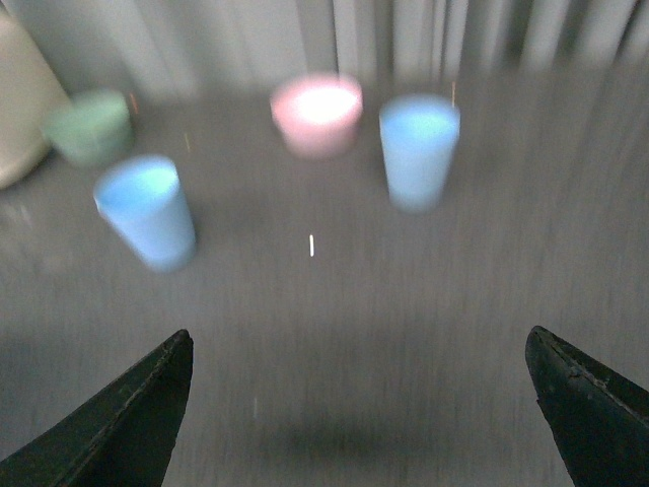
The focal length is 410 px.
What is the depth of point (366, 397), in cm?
29.8
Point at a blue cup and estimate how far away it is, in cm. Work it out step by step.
Location: (140, 200)
Edges: (111, 227), (186, 203)
Size in pixels = √((186 - 111)² + (227 - 203)²) = 79 px
Actual size ≈ 7.1 cm
Distance = focal length × actual size / size in pixels = 410 × 7.1 / 79 = 36.8 cm
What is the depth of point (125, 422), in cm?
7.0
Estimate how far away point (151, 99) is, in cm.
71.7
